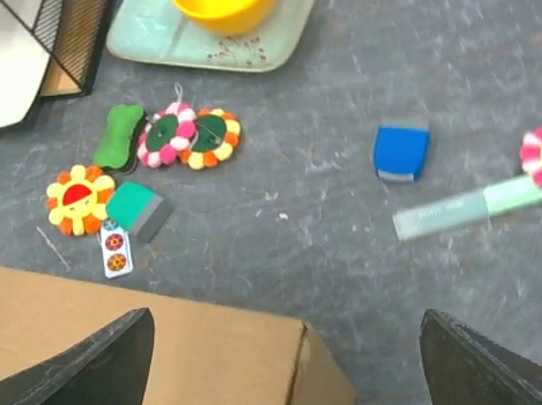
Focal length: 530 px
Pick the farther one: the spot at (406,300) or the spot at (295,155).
The spot at (295,155)
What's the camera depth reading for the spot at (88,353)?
~11cm
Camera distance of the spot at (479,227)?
~41cm
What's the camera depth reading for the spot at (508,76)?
~47cm
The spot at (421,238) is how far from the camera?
~42cm
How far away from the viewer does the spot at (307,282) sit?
~43cm
